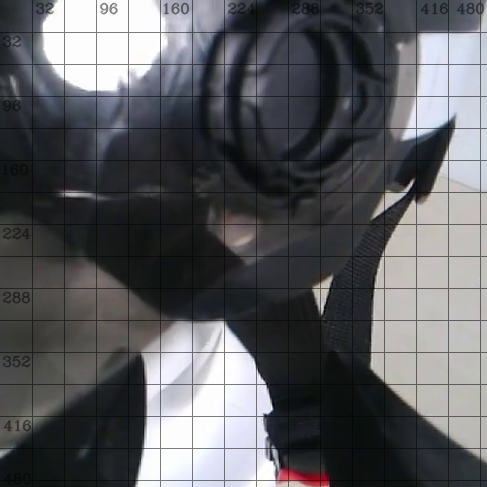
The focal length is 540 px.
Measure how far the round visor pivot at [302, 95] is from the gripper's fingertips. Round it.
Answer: Approx. 7 centimetres.
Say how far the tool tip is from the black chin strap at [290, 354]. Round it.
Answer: Approx. 3 centimetres.
